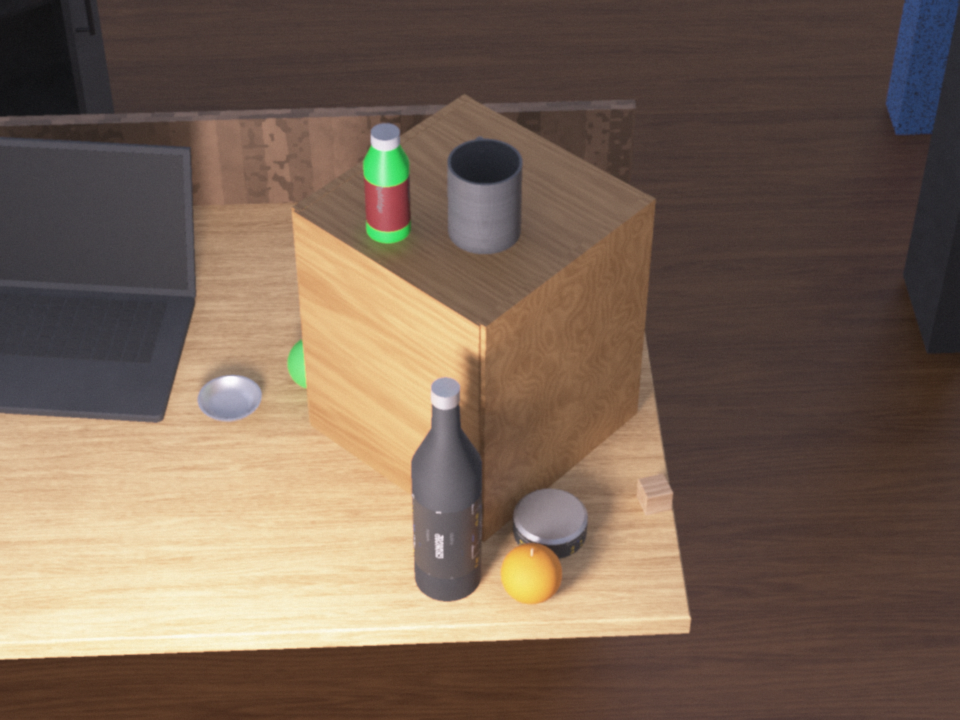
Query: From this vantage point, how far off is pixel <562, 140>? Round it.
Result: Approx. 2.6 m
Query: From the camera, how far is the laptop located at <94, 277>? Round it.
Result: Approx. 2.5 m
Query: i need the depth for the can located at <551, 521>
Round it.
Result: Approx. 2.2 m
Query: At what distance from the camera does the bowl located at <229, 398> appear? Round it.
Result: Approx. 2.4 m
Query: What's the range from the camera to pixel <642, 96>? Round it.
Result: Approx. 4.3 m
